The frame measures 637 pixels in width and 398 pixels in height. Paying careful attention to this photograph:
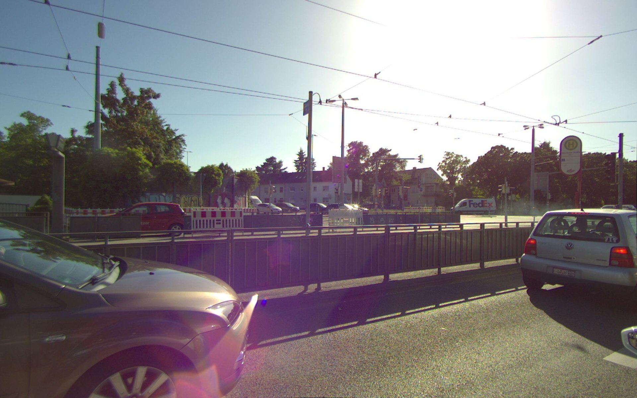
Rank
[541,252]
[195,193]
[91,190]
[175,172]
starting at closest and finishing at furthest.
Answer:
1. [541,252]
2. [91,190]
3. [175,172]
4. [195,193]

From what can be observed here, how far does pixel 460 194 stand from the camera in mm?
61003

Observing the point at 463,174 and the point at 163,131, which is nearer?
the point at 163,131

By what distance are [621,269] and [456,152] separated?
73.9 metres

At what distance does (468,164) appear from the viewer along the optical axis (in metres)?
75.5

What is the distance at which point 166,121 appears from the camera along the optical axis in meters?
47.6

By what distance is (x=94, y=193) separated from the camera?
19464 mm

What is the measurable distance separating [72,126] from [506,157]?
270ft

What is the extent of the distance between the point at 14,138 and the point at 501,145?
77792 millimetres

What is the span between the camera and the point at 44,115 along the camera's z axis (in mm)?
37259

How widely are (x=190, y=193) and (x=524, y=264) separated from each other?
22.2 meters

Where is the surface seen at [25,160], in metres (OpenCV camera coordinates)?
(-38.56, -5.18, 42.57)

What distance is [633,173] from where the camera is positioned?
7776 cm

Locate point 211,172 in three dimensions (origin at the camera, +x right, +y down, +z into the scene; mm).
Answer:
(-8049, -2059, 24084)

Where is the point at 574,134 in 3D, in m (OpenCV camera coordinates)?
(7.92, -2.01, 10.22)

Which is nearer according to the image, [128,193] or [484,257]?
[484,257]

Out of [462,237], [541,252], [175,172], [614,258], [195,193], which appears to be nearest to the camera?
[614,258]

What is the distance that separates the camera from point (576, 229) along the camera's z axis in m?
5.91

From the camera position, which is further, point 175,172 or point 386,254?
point 175,172

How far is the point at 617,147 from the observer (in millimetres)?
12130

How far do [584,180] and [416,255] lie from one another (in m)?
85.0

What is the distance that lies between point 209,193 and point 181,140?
30270mm

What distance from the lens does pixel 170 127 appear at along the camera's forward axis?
5066 cm
